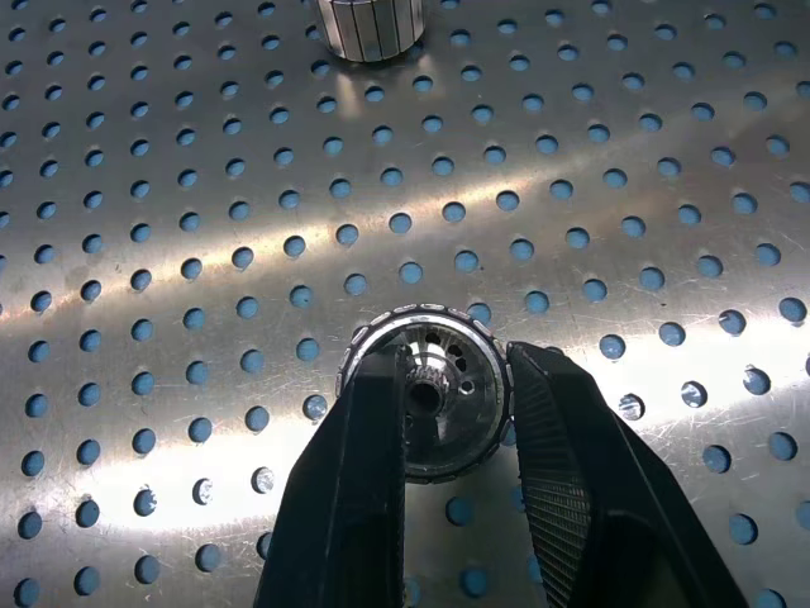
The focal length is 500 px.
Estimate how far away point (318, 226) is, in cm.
17.5
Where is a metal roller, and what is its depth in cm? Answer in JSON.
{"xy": [361, 31], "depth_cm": 18.6}
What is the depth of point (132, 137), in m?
0.20
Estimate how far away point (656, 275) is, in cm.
15.8
